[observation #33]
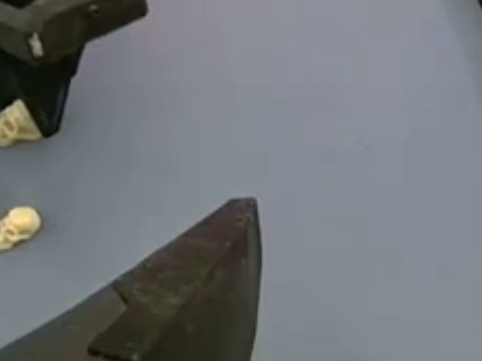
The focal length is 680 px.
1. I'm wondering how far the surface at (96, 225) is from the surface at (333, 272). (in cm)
12.1
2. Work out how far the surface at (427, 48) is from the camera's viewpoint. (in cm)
41.0
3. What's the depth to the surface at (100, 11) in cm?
27.1
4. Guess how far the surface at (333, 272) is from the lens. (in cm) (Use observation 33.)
34.4
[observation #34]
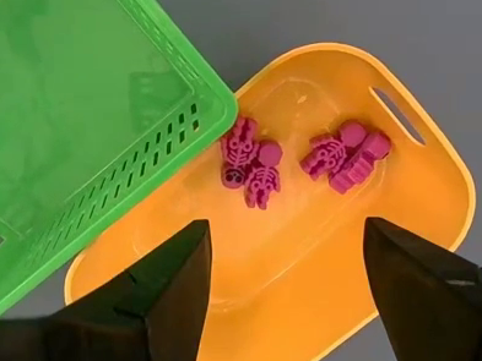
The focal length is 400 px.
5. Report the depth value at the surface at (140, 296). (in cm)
6.5
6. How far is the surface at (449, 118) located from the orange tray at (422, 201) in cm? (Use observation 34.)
5.3
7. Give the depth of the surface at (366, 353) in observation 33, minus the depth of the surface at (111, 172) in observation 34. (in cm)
13.6
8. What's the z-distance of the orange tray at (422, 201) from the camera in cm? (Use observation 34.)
17.7
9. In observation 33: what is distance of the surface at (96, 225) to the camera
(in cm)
35.5
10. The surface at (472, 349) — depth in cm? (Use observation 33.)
32.5
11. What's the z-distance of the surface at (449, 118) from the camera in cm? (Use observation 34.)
20.0
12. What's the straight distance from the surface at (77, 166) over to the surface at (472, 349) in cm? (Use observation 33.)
22.0
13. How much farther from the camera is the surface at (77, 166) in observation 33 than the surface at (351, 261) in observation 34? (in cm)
17.6
